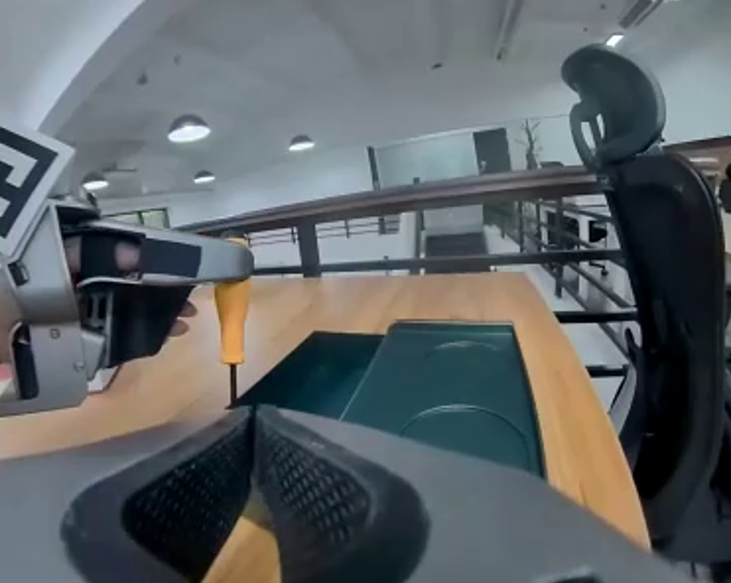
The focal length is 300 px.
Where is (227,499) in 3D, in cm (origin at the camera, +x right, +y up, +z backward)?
(-4.0, -7.1, -8.2)

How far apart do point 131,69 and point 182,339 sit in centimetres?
360.2

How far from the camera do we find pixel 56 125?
44.98 inches

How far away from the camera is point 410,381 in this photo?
264mm

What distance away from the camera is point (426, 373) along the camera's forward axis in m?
0.27

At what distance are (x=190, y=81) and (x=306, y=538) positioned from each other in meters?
4.41

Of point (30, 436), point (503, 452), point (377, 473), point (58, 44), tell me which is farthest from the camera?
point (58, 44)

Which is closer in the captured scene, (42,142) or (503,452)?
(42,142)

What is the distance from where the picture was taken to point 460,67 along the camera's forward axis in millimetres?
4103

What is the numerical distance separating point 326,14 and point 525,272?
11.721 feet

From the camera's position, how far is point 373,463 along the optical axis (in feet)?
0.25

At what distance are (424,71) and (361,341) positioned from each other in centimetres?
522.2

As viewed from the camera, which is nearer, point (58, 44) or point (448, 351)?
point (448, 351)

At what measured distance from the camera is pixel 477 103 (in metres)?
4.41

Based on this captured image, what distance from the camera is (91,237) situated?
10.5 cm

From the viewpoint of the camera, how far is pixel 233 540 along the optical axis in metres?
0.19

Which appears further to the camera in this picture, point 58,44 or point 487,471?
point 58,44

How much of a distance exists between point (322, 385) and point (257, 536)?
0.598ft

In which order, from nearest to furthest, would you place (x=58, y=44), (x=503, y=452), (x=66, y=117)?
1. (x=503, y=452)
2. (x=58, y=44)
3. (x=66, y=117)

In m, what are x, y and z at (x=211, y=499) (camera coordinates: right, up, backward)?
(-0.041, -0.065, -0.074)

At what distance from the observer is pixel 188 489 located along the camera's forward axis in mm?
64

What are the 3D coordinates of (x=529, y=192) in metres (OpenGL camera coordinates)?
(0.430, 0.240, -0.754)

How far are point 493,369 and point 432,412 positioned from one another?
76mm
